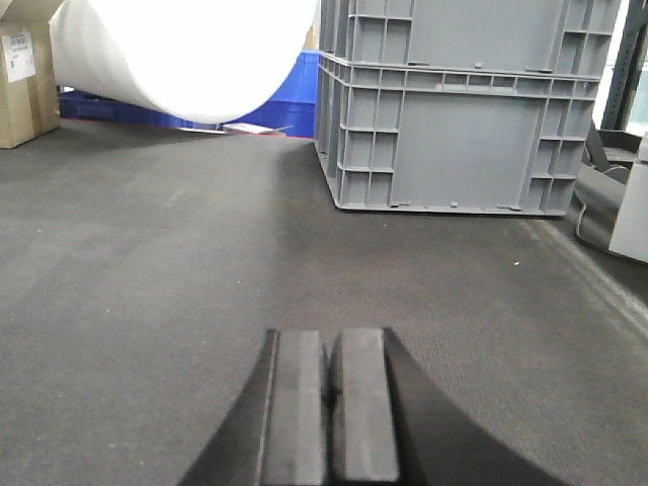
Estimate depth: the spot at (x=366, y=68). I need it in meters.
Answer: The camera is 0.764 m from the spot at (x=366, y=68).
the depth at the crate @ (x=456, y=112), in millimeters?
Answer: It's 804 mm away.
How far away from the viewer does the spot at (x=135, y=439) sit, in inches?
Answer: The spot at (x=135, y=439) sits about 14.0 in away.
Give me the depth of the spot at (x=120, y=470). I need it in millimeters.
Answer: Roughly 330 mm from the viewpoint.
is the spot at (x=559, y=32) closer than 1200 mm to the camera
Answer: Yes.
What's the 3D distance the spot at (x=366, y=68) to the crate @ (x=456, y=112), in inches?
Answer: The distance is about 6.4 in.
